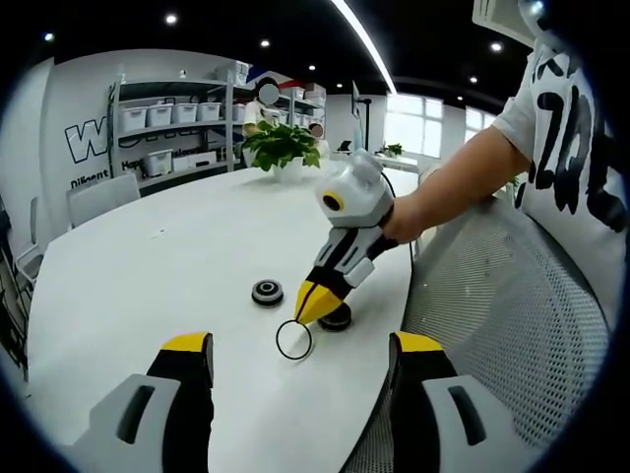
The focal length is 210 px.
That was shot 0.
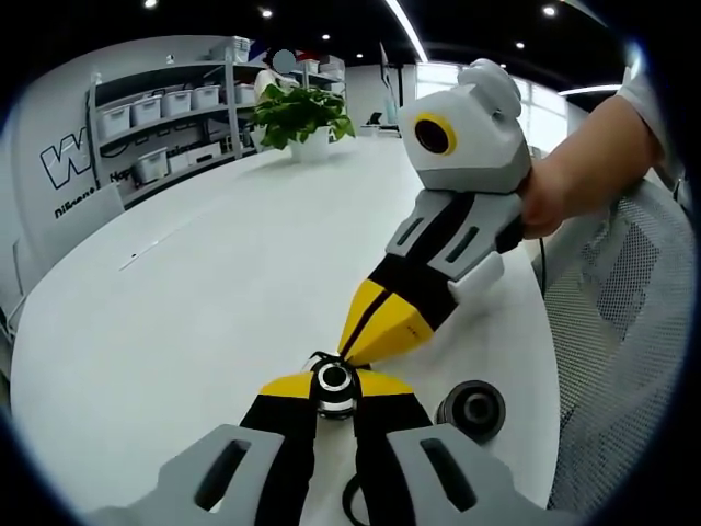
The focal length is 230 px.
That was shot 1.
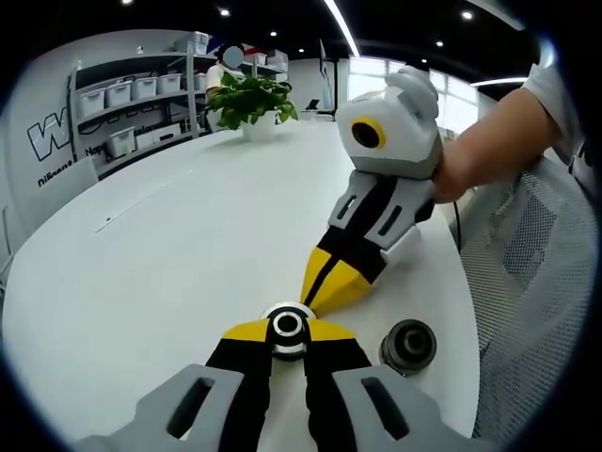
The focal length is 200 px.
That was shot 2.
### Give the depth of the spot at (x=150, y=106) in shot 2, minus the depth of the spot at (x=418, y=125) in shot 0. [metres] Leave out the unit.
-2.56

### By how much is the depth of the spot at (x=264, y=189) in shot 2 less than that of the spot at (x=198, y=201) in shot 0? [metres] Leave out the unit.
0.36

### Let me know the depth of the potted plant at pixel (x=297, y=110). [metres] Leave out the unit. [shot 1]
0.60

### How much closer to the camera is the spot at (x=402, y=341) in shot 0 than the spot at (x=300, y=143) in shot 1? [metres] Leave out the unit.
0.60

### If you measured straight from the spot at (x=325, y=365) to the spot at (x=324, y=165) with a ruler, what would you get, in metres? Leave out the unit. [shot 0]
1.61

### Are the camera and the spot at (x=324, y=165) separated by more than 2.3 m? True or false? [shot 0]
false

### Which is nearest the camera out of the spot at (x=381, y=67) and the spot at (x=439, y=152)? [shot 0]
spot at (x=381, y=67)

